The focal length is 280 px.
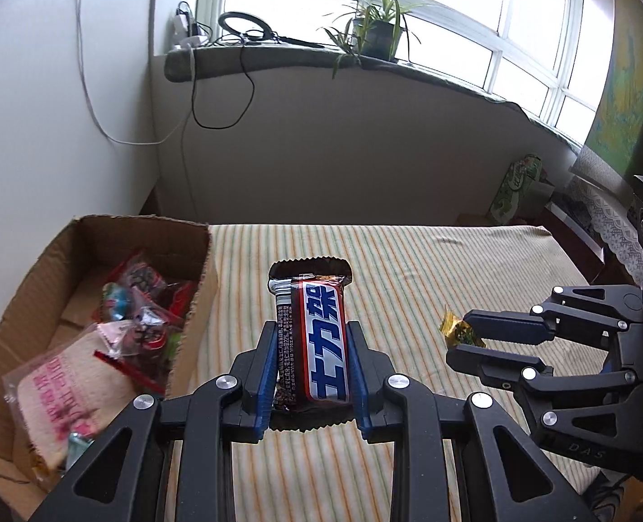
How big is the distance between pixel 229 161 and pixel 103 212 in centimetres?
34.0

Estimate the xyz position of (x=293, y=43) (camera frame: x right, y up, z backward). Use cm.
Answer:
(-10.8, 89.9, -88.8)

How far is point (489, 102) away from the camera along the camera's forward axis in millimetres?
599

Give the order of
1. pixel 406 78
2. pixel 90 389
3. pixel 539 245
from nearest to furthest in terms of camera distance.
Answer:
pixel 90 389, pixel 539 245, pixel 406 78

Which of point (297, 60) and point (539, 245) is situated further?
point (297, 60)

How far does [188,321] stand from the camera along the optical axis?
0.479 feet

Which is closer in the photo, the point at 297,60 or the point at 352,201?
the point at 297,60

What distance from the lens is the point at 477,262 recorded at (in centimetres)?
32.6

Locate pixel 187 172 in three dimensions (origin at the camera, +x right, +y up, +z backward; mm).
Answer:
(-328, 218, -606)

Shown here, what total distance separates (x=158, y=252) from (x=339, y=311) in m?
0.194

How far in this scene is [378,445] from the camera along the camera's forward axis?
0.532ft

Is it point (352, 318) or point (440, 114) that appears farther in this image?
point (440, 114)

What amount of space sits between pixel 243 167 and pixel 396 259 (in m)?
0.482

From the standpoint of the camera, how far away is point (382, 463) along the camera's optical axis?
15.3cm

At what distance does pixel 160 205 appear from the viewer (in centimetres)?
66.1

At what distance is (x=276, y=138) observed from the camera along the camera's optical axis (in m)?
0.601

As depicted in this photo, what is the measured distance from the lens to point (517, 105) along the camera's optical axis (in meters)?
0.608

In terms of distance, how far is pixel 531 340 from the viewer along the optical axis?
0.405 feet

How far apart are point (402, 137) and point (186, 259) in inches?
24.62

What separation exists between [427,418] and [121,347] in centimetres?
16.4

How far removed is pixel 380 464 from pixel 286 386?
12.2cm

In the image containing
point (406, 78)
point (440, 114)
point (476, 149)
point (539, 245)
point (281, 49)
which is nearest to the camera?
point (539, 245)

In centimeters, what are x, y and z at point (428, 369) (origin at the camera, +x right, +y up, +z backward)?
(9.3, -9.3, -21.4)
